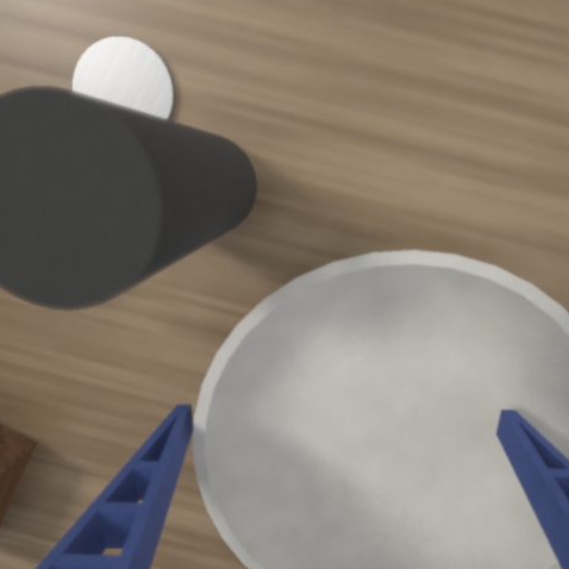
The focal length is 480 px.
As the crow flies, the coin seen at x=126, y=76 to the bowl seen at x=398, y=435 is 11.7 cm.
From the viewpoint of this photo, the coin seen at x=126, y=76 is 11.9 cm away.
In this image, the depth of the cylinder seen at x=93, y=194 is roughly 5.6 cm.
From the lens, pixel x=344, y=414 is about 13.2 cm away.
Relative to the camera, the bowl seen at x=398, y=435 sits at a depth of 13.2 cm.
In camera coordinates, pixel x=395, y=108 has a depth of 11.6 cm.
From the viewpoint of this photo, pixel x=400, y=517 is 13.6 cm away.
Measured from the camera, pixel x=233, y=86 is 11.9 cm away.
